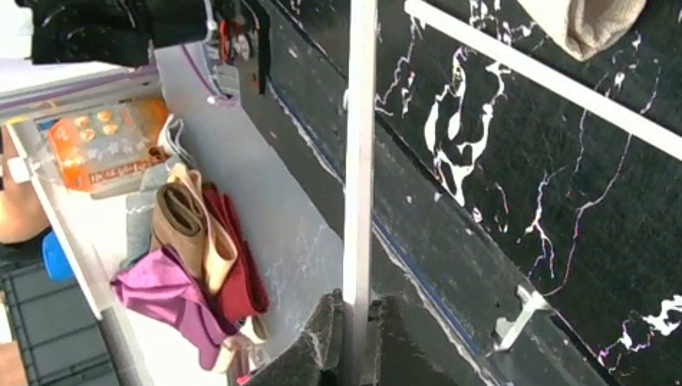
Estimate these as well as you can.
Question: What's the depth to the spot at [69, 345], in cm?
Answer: Maybe 242.7 cm.

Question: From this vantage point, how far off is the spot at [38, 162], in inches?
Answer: Looks like 32.7 in.

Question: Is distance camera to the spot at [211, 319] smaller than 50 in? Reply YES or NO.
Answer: YES

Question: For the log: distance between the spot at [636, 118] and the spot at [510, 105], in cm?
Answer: ~6.1 cm

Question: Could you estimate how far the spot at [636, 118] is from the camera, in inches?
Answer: The camera is 7.5 in from the spot at [636, 118].

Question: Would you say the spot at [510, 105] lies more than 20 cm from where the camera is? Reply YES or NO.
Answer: YES

